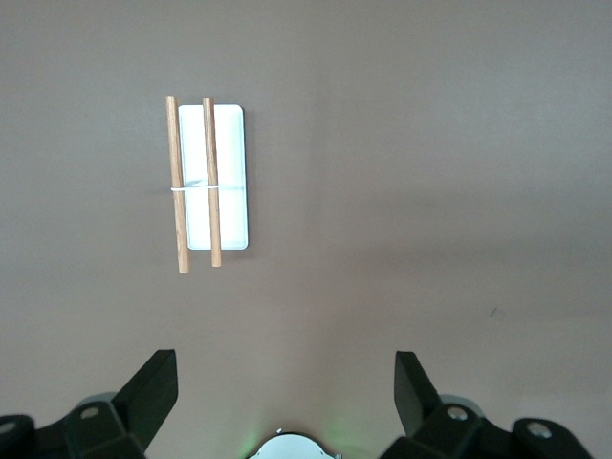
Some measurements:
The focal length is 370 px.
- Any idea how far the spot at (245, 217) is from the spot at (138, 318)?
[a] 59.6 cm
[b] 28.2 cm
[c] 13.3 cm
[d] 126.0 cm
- [b] 28.2 cm
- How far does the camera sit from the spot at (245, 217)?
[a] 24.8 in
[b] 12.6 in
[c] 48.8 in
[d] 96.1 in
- [a] 24.8 in
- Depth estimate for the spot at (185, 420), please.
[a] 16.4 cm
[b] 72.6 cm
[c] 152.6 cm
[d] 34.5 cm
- [b] 72.6 cm
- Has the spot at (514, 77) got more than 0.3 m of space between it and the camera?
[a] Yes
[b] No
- [a] Yes
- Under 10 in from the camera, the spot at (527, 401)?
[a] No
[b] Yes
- [a] No
